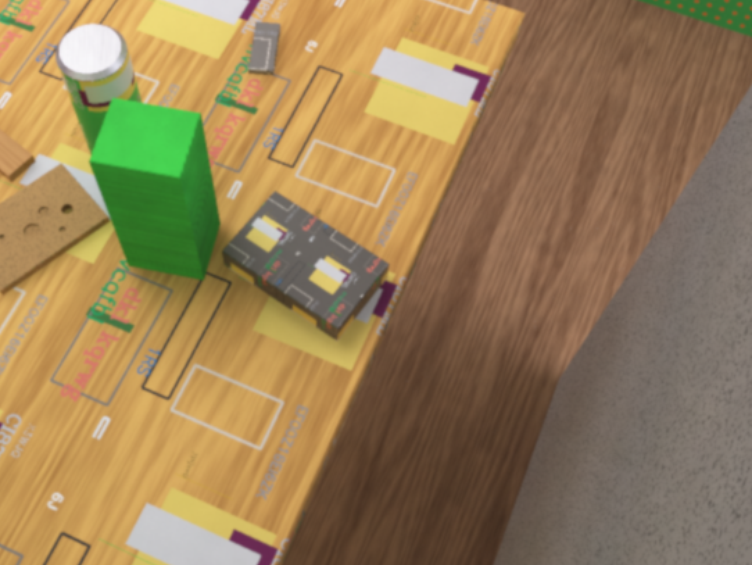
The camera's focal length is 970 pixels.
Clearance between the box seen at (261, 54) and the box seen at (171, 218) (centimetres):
15.5 centimetres
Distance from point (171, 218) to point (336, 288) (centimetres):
14.0 centimetres
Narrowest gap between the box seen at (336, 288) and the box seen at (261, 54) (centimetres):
13.5 centimetres
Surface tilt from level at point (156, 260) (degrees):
90 deg
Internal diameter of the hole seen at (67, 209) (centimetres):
1.0 centimetres
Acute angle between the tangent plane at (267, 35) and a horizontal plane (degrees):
0 deg
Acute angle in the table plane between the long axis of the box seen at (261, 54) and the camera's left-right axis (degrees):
86 deg
